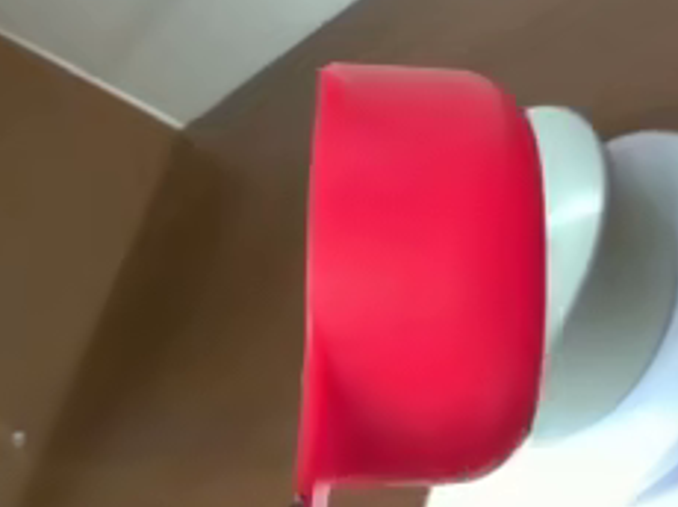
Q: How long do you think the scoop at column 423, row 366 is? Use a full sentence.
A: End to end, the scoop at column 423, row 366 spans about 0.050 m.
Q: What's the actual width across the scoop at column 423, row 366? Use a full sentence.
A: A gripper closing on the scoop at column 423, row 366 needs an opening of about 0.027 m.
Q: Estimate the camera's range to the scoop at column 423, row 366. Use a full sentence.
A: Seen from the camera, the scoop at column 423, row 366 lies at a depth of 0.105 m.
